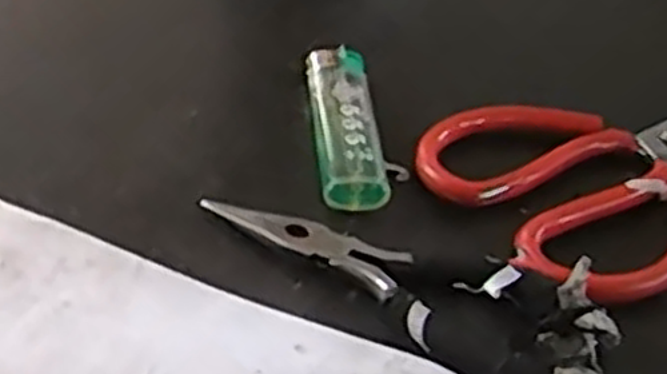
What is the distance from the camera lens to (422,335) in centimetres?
27.2

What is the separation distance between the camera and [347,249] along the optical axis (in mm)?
293

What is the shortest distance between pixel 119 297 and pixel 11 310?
0.094 ft

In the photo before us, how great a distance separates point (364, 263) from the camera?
0.288 metres

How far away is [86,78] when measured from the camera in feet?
2.429

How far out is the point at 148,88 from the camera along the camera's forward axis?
72.9cm

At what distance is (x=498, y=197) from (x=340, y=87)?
73 millimetres

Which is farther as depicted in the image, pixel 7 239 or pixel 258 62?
pixel 258 62

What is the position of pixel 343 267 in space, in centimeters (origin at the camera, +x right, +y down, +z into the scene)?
(0.3, 2.5, 29.0)

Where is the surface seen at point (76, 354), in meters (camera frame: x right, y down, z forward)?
(-0.067, 0.044, 0.251)

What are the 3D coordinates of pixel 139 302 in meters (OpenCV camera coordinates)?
(-0.054, 0.032, 0.268)

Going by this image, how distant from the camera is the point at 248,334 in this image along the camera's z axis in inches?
10.46

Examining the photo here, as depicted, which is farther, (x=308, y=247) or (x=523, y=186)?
(x=523, y=186)

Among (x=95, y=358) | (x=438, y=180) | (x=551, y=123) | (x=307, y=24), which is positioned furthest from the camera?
(x=307, y=24)

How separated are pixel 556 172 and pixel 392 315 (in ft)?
0.356

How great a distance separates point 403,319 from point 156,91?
49.0 centimetres

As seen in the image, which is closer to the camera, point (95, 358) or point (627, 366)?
point (95, 358)

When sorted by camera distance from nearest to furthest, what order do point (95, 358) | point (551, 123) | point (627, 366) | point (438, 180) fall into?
1. point (95, 358)
2. point (627, 366)
3. point (438, 180)
4. point (551, 123)

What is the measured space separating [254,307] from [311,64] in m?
0.134

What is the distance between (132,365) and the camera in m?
0.249

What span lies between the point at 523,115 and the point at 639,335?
11.3cm

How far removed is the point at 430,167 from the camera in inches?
13.19

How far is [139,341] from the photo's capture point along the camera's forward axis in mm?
256
